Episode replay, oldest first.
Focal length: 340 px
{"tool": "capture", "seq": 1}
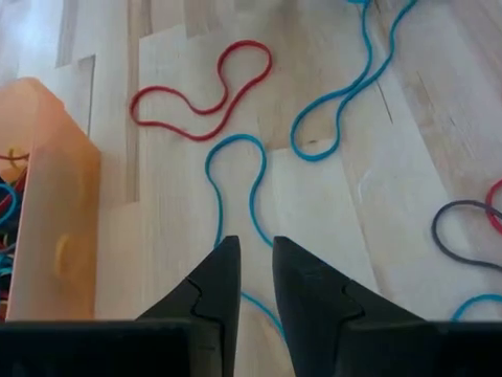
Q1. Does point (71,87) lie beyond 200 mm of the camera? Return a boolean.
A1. True

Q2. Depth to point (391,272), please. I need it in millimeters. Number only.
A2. 174

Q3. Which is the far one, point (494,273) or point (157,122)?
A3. point (157,122)

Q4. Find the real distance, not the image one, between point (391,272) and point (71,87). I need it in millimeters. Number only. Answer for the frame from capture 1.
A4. 283

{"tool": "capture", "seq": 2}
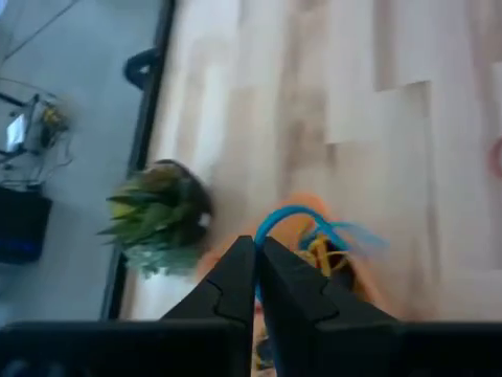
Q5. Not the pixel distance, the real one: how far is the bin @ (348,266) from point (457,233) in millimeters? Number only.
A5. 80

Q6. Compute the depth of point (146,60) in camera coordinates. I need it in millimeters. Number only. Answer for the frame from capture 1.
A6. 275

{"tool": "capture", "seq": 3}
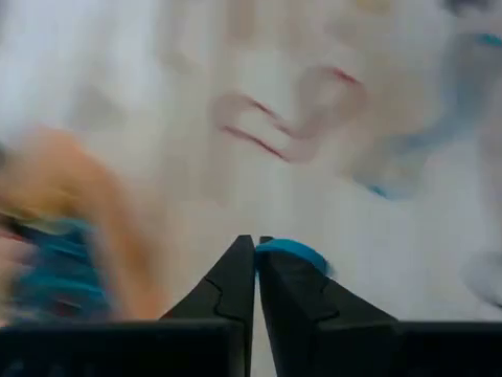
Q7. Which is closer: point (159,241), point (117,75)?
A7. point (159,241)

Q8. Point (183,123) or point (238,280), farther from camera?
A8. point (183,123)

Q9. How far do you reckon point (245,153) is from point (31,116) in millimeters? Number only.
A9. 258

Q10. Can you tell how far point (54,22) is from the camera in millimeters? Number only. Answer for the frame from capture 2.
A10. 3472

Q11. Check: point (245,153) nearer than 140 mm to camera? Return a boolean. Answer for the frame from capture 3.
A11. False

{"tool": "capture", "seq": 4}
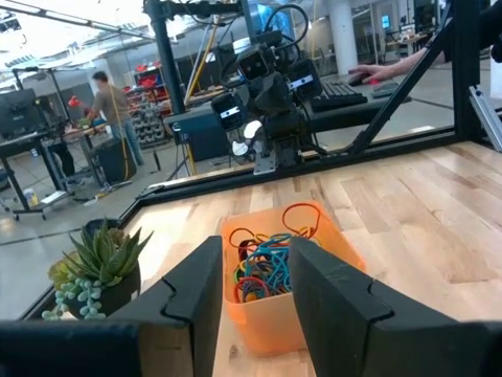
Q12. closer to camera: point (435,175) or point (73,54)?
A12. point (435,175)

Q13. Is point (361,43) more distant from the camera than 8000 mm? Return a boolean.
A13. False

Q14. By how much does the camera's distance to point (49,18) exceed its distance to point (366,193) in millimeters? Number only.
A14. 2622

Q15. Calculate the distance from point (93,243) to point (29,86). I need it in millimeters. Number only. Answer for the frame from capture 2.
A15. 2388

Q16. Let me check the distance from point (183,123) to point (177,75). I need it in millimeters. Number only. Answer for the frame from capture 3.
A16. 58

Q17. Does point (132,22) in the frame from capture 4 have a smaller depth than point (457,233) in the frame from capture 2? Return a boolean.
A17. False

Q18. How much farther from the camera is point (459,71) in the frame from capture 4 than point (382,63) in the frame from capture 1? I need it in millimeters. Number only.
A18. 403

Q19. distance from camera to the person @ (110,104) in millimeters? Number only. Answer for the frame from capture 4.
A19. 3248

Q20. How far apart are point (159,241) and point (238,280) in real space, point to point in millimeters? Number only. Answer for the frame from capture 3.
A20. 208

